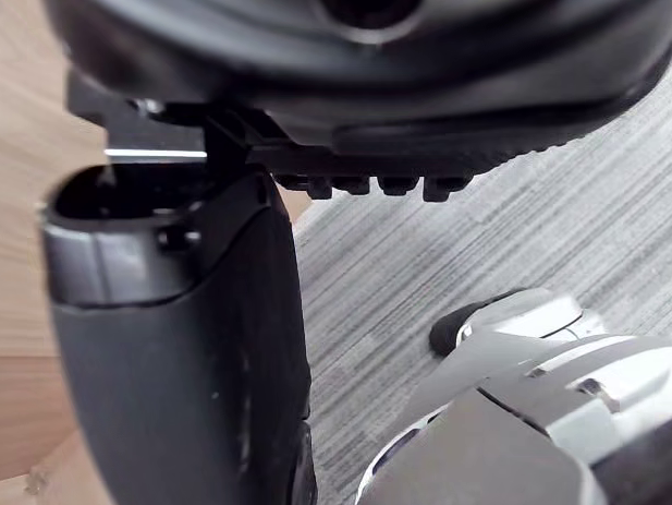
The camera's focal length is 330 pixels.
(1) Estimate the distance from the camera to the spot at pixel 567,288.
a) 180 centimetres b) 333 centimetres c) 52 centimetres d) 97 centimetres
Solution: c
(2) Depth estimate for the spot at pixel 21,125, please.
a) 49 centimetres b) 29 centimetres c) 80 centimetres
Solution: b
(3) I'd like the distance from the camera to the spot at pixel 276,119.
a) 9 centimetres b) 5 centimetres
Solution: b
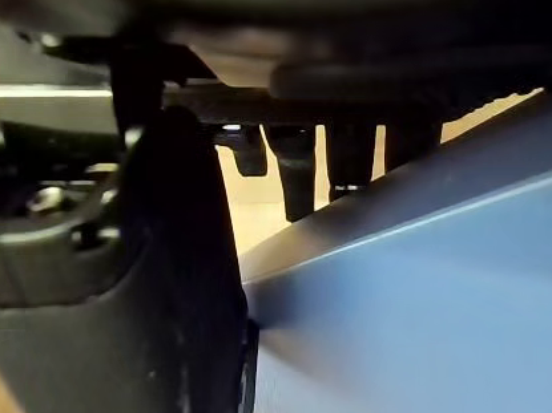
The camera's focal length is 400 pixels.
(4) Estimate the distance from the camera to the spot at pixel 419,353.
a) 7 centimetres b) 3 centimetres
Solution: a
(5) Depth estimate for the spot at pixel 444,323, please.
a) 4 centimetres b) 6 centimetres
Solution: b
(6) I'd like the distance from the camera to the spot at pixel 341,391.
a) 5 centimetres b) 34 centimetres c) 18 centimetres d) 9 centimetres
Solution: d
